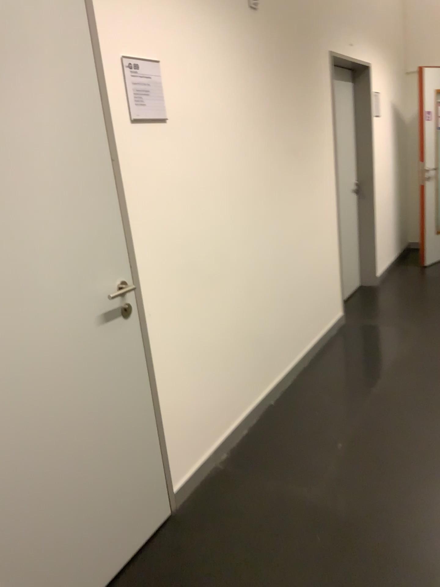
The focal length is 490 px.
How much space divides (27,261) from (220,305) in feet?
3.77

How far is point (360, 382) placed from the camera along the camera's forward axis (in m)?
2.93

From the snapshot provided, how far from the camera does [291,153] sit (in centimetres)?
304

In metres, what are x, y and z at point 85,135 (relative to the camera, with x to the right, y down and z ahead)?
(-0.43, -0.49, 1.59)

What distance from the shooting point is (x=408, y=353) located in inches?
128

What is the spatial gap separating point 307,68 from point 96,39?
6.46 ft

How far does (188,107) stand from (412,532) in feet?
6.17

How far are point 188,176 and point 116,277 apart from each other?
0.61 m

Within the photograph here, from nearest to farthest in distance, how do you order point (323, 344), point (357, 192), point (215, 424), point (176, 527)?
point (176, 527) < point (215, 424) < point (323, 344) < point (357, 192)

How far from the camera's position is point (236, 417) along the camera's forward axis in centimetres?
262

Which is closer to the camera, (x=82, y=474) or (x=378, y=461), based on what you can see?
(x=82, y=474)

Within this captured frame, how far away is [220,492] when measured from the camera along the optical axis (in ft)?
7.03

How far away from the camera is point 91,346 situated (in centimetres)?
165

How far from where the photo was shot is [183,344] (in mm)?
2139

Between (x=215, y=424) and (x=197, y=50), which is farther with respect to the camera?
(x=215, y=424)

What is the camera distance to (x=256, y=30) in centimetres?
260

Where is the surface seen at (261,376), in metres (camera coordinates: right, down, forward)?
(0.24, 0.51, 2.84)

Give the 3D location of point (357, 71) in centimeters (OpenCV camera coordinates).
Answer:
(126, -196, 448)

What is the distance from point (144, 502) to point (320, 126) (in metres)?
2.70

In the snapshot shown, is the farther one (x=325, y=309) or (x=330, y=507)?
(x=325, y=309)

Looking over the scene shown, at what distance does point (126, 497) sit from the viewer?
1832mm

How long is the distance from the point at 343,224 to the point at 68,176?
3.27 metres

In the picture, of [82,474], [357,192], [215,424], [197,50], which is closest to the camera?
[82,474]
